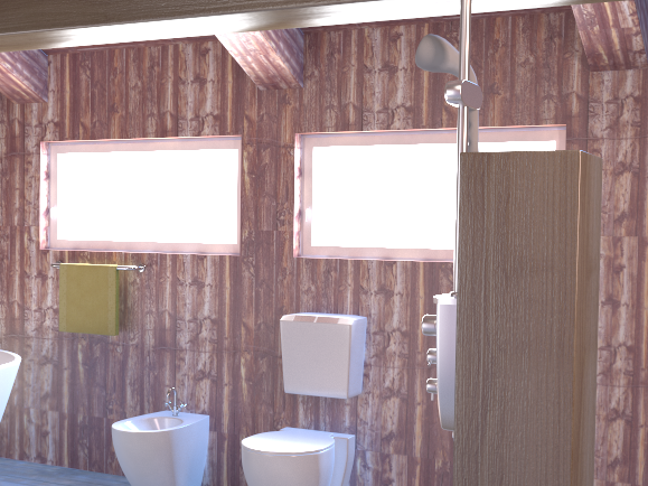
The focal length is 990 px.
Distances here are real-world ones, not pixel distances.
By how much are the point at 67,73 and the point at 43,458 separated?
208cm

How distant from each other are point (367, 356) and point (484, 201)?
97.0 inches

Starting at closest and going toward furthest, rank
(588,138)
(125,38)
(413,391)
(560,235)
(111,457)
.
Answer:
(560,235) → (125,38) → (588,138) → (413,391) → (111,457)

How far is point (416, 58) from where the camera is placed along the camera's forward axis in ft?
7.79

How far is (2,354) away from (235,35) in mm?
2025

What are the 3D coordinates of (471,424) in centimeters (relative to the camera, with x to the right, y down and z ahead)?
(32, 39, 215)

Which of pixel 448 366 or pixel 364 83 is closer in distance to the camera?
pixel 448 366

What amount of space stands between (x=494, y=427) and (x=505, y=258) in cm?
36

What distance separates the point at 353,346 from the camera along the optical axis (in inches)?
173

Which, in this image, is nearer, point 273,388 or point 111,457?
point 273,388

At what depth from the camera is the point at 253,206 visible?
4.77m

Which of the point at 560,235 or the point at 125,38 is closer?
the point at 560,235

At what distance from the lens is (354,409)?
455cm

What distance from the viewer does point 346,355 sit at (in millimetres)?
4373

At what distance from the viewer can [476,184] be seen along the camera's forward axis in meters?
2.14

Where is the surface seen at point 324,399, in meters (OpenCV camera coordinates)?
(0.00, 0.73, 4.62)

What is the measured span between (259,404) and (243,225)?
34.2 inches

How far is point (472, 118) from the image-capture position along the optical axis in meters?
2.34

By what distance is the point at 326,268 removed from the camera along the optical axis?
15.1 ft

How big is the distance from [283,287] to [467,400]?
2.60 m

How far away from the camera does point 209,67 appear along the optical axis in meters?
4.87

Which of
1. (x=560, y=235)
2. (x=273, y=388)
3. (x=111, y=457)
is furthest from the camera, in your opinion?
(x=111, y=457)

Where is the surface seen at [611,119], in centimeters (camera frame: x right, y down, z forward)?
(116, -50, 405)
